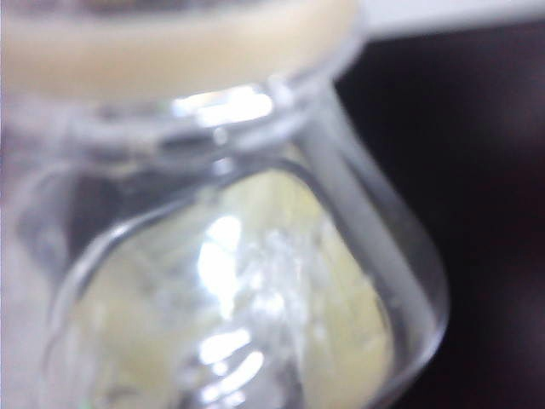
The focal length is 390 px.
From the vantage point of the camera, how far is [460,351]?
16.9cm

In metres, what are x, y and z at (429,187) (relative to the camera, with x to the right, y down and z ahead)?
(0.070, -0.007, 0.177)

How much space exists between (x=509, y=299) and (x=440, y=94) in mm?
94

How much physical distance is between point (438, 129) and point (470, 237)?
50 millimetres

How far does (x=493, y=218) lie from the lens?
168 mm

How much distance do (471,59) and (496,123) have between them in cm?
3.1

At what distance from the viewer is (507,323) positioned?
0.163 metres

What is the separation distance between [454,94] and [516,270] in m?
0.081

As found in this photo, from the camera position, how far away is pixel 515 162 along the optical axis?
166mm

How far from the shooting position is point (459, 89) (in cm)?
17.5

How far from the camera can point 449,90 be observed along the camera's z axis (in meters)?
0.176

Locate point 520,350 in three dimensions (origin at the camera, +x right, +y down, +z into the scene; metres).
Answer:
(0.101, 0.061, 0.161)

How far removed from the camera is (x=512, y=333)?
0.162m

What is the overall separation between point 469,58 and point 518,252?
0.087 m

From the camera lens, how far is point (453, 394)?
16.8 cm

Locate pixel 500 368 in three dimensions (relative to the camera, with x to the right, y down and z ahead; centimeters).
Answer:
(9.3, 6.9, 16.3)

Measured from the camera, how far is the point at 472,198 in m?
0.171
